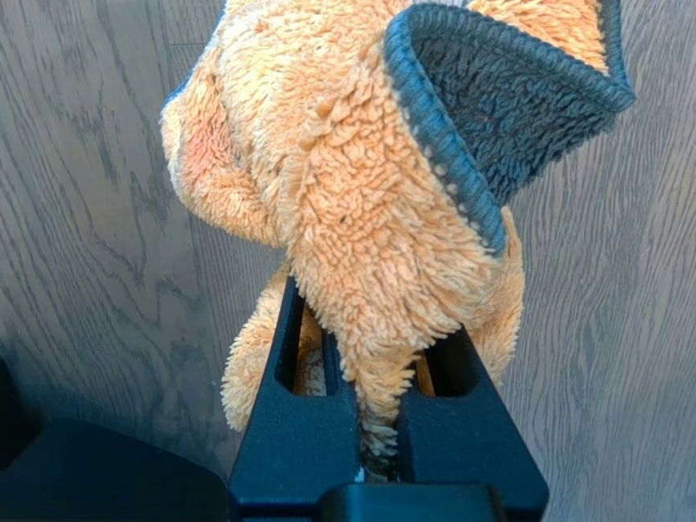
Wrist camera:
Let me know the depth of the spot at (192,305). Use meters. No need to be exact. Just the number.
0.47
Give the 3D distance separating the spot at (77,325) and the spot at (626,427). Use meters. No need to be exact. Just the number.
0.57
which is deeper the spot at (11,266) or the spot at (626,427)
spot at (626,427)
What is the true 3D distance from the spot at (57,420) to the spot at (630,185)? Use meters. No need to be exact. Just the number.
0.57
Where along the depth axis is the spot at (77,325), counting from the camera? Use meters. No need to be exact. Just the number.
0.47
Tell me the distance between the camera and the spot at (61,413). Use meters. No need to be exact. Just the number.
0.51
